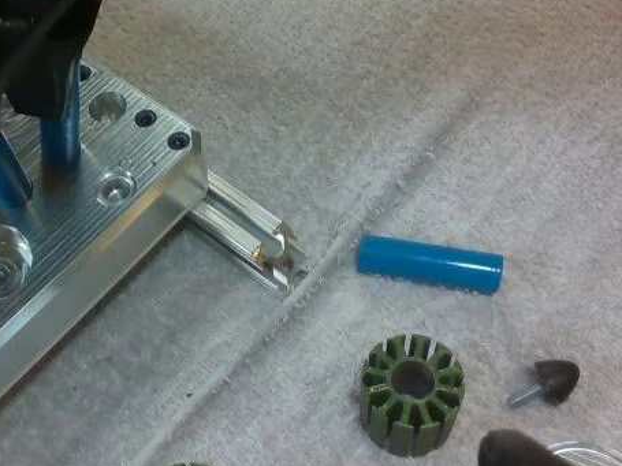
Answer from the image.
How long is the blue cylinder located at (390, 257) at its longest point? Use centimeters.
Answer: I'd guess 6.5cm.
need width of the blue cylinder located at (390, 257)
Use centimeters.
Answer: Probably around 1.7cm.
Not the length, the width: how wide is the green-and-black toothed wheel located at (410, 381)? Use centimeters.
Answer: 3.9cm, roughly.
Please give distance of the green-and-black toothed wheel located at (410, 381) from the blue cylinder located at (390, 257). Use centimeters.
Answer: Estimated: 7.1cm.
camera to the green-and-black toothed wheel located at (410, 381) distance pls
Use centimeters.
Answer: It's 34.2cm away.
